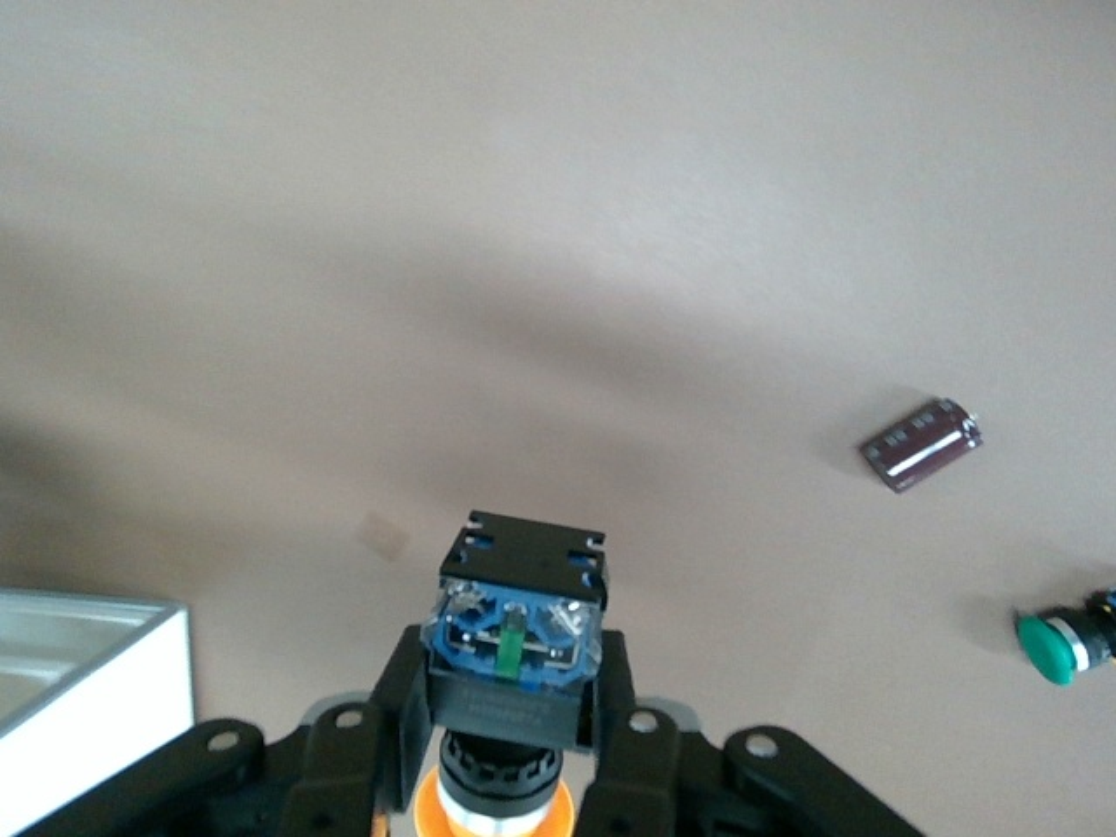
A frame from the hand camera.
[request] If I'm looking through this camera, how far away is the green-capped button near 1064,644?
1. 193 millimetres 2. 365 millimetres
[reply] 2. 365 millimetres
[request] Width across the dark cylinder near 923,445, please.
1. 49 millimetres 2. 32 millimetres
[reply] 2. 32 millimetres
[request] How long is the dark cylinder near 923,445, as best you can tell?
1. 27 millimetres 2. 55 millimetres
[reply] 2. 55 millimetres
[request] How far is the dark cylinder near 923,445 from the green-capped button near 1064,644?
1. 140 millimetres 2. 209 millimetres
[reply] 1. 140 millimetres
